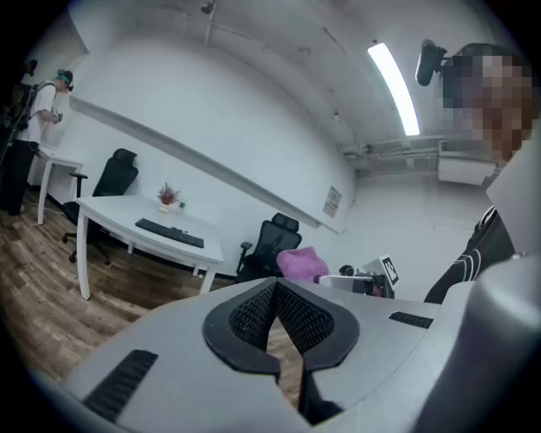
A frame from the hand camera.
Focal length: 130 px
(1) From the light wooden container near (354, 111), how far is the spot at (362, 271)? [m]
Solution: light wooden container not found
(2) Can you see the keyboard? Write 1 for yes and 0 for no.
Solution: 1
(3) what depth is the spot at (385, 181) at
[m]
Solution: approx. 2.24 m
